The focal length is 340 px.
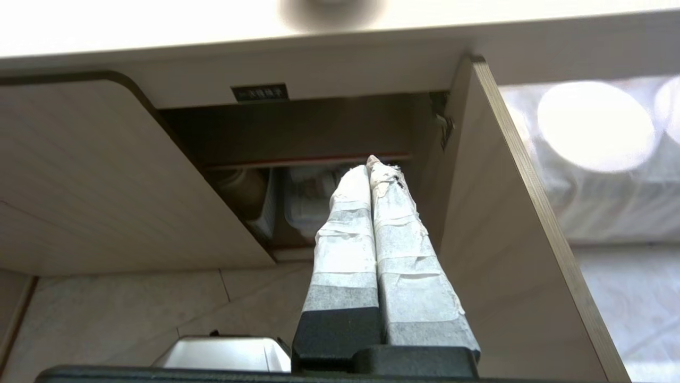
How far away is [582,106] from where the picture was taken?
79.7cm

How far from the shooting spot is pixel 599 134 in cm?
76.4

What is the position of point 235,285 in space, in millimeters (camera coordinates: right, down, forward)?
(-367, 311, 1155)

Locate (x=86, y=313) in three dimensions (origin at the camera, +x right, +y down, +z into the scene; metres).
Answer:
(-0.871, 0.407, 1.144)

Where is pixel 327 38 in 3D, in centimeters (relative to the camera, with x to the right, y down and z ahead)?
(-1.6, -15.2, 33.7)

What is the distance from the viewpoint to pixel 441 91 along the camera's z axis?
450mm

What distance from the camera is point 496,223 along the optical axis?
0.36 meters

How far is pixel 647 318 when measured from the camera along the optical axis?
107.7 centimetres

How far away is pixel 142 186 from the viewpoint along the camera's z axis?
0.59m

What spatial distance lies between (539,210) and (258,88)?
1.078ft

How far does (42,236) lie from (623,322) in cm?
165.6

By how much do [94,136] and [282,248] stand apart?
686mm

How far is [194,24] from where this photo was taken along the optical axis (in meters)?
0.35

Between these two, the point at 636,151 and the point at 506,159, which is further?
the point at 636,151

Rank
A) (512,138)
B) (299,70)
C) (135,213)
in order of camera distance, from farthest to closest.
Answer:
(135,213) → (299,70) → (512,138)

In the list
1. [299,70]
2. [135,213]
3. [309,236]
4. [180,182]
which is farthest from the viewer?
[309,236]

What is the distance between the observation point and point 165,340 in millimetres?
1116

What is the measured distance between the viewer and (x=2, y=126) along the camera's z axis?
433mm

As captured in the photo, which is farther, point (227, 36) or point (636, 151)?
point (636, 151)

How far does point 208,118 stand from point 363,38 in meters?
0.60

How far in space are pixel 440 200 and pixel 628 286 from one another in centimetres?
102.2

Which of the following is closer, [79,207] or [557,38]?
[557,38]

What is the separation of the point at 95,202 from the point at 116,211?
50mm
